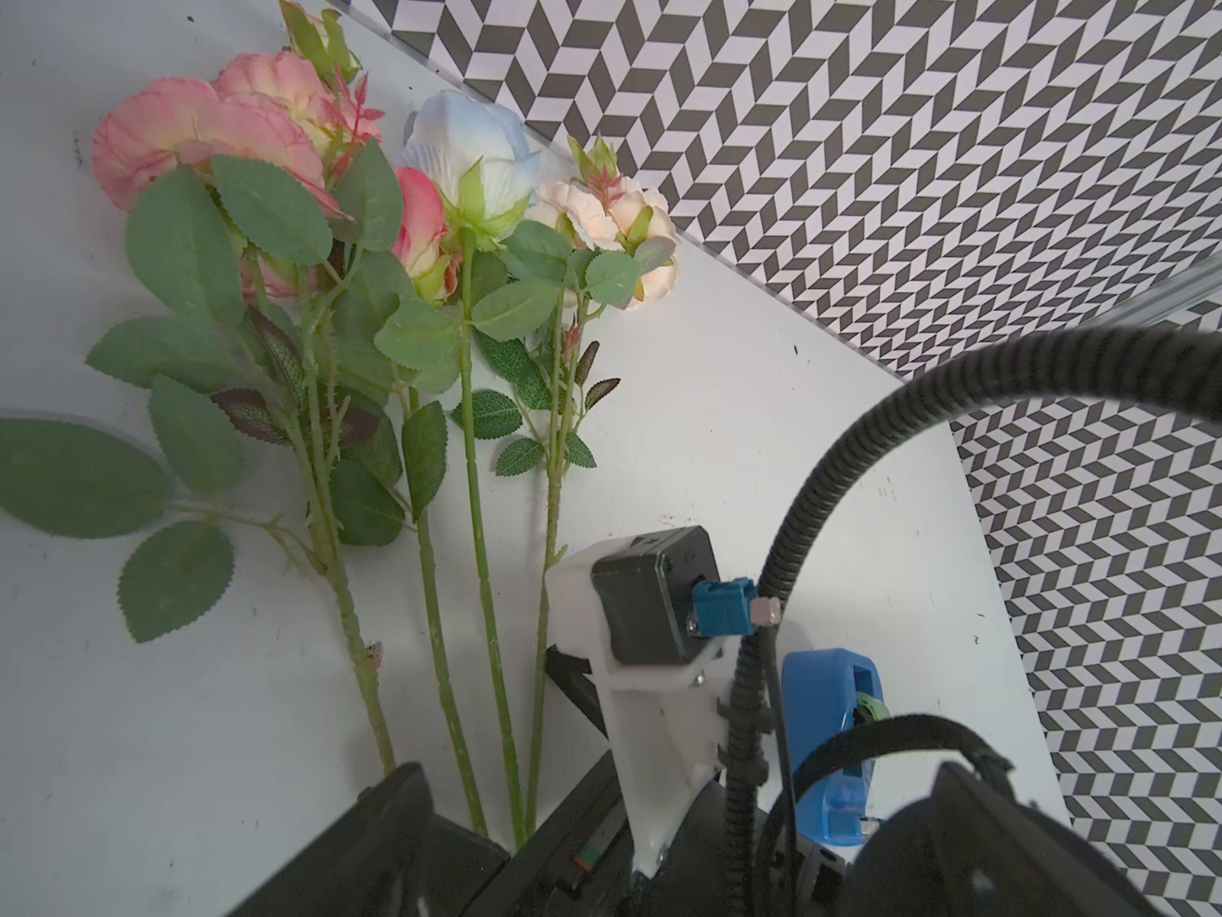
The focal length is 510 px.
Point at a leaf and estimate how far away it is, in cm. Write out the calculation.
Position in the image: (58, 472)
Endpoints: (45, 531), (61, 421)
Span in pixels = sqrt((61 - 45)^2 + (531 - 421)^2) = 111 px
True span ≈ 3.8 cm
Depth = focal length * true span / span in pixels = 510 * 3.8 / 111 = 17.5 cm
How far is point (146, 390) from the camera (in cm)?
20.8
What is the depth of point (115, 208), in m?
0.22
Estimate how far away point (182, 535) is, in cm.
20.1
